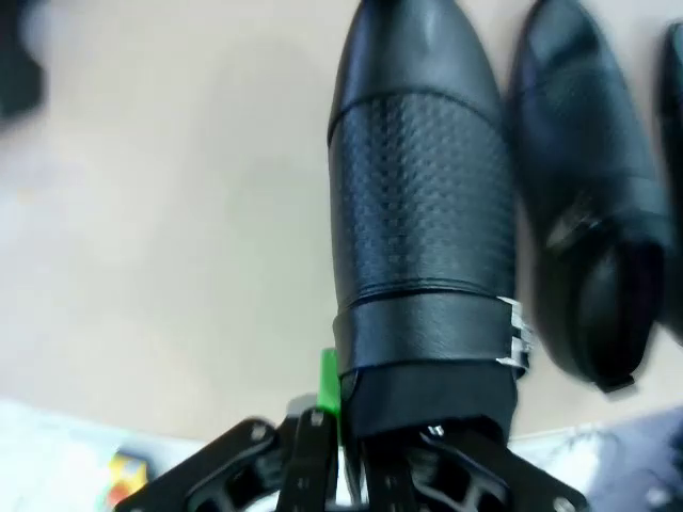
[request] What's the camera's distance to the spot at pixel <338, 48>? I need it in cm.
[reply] 23.6 cm
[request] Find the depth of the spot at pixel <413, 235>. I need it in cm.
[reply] 11.2 cm
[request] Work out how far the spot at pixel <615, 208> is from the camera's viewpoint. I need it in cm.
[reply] 16.7 cm
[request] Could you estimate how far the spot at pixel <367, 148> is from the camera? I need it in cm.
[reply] 12.1 cm
